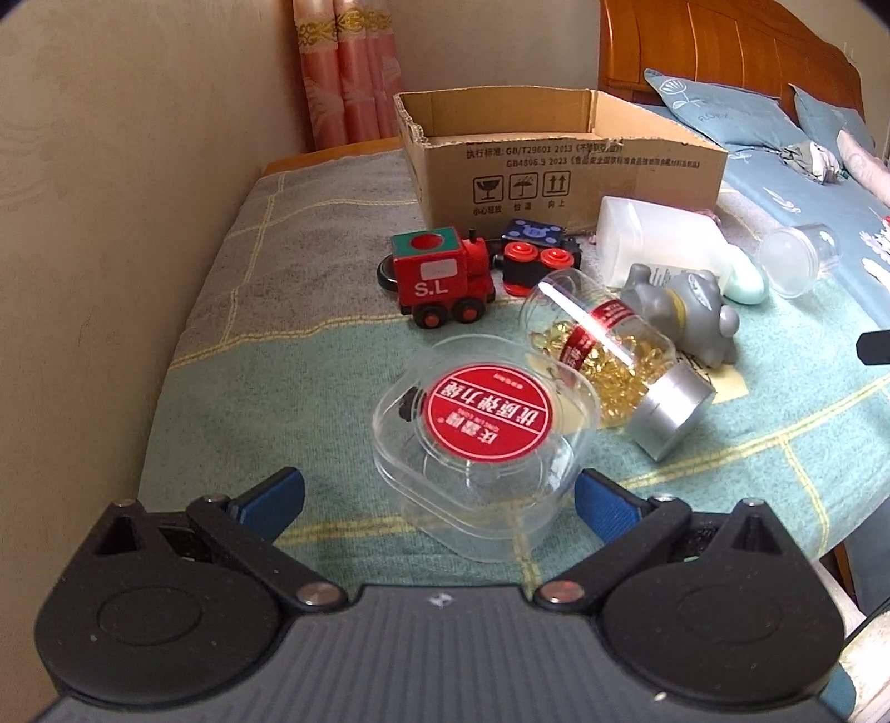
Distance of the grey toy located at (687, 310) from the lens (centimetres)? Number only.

18.2

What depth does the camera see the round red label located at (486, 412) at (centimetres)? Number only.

13.9

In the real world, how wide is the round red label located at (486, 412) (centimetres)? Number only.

4.4

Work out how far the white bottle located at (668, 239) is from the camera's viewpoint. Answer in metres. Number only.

0.212

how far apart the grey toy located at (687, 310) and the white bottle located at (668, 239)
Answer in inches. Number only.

2.3

